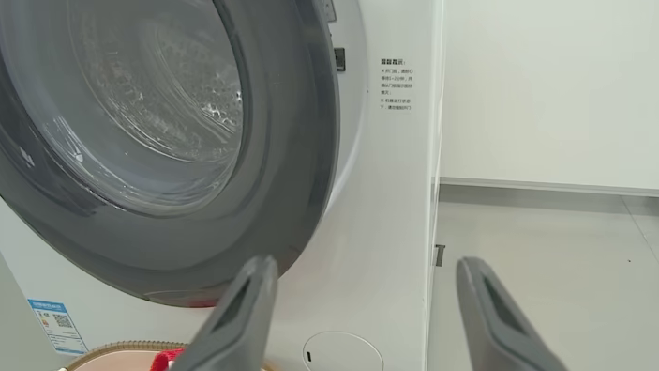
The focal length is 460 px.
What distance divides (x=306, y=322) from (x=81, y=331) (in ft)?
1.140

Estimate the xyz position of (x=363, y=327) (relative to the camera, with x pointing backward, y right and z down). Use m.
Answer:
(-0.534, 0.040, 0.168)

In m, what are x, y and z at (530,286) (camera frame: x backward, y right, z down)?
(-0.812, 0.364, 0.184)

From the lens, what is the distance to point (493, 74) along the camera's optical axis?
37.32 inches

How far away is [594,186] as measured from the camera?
100.5cm

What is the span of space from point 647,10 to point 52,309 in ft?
3.578

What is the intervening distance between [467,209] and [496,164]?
0.124 meters

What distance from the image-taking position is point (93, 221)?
0.516 meters

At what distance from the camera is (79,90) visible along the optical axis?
1.750ft

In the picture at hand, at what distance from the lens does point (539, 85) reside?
93.3cm

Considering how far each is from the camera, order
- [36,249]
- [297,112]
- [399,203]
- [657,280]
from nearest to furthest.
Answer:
[297,112], [399,203], [36,249], [657,280]

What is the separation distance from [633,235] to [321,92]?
35.80 inches

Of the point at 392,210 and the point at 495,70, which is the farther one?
the point at 495,70

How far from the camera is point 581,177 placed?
3.295 feet

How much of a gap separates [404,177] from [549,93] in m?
0.652

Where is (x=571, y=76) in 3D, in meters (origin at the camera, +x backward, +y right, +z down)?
(-0.911, 0.476, -0.214)

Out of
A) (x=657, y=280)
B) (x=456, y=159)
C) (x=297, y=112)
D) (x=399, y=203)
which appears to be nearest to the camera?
(x=297, y=112)

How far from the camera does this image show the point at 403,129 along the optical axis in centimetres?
41.5

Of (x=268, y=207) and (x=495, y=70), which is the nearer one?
(x=268, y=207)

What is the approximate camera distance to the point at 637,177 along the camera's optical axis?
38.16 inches

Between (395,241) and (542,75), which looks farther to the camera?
(542,75)

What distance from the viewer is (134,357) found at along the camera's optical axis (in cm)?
54.2

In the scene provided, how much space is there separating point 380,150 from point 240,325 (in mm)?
359
